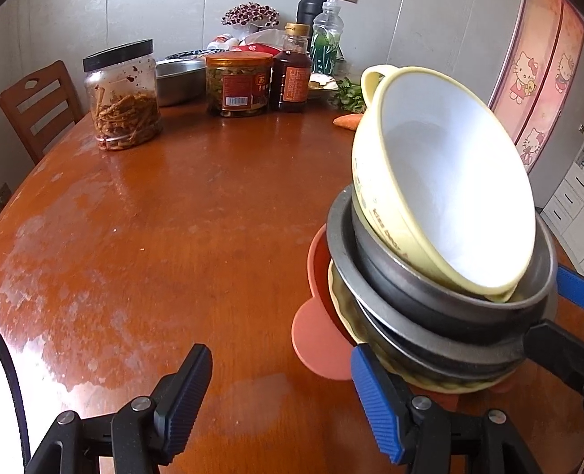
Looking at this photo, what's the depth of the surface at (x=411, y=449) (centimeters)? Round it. 5 cm
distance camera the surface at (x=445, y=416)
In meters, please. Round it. 0.06 m
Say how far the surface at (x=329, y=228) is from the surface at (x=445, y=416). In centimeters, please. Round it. 10 cm
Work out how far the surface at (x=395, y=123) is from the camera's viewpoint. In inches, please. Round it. 5 in
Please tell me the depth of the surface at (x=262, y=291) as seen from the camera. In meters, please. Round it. 0.17 m
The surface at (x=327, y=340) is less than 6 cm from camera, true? no
